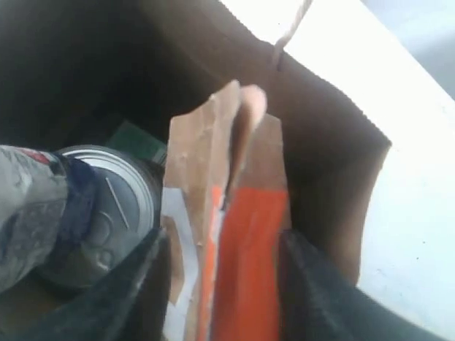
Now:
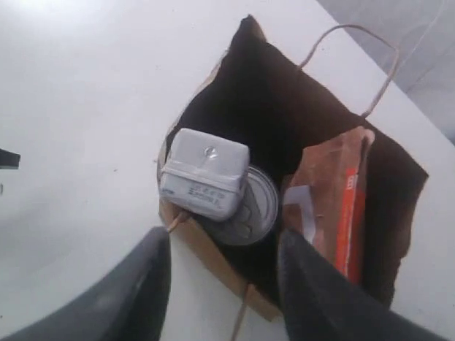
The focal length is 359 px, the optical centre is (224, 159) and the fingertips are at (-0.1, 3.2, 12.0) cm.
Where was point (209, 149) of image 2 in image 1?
out of view
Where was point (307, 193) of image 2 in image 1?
[181, 202]
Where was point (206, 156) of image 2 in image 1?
out of view
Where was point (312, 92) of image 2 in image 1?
[195, 9]
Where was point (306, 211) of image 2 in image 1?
[183, 233]
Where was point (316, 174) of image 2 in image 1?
[189, 172]
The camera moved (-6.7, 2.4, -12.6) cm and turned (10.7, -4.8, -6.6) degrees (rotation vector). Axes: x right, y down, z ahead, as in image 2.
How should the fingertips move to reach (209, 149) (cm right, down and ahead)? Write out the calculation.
Match in image 1: out of view, so can't triangulate
Estimated depth ~ 22.2 cm
Right of the camera = (x - centre x) * depth / focal length = (209 - 224) * 22.2 / 359 = -0.9 cm
Down from the camera = (y - centre y) * depth / focal length = (149 - 159) * 22.2 / 359 = -0.6 cm
Offset = (right, down, depth) - fingertips = (-0.9, -0.6, 22.2) - (-0.1, 3.2, 12.0) = (-0.8, -3.8, 10.2) cm
Between the fingers? no
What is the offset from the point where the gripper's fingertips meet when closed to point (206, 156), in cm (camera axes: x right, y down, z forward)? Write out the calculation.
Match in image 1: out of view, so can't triangulate
Estimated depth ~ 22.1 cm
Right of the camera = (x - centre x) * depth / focal length = (206 - 224) * 22.1 / 359 = -1.1 cm
Down from the camera = (y - centre y) * depth / focal length = (156 - 159) * 22.1 / 359 = -0.2 cm
Offset = (right, down, depth) - fingertips = (-1.1, -0.2, 22.1) - (-0.1, 3.2, 12.0) = (-1.0, -3.4, 10.1) cm
Between the fingers? no
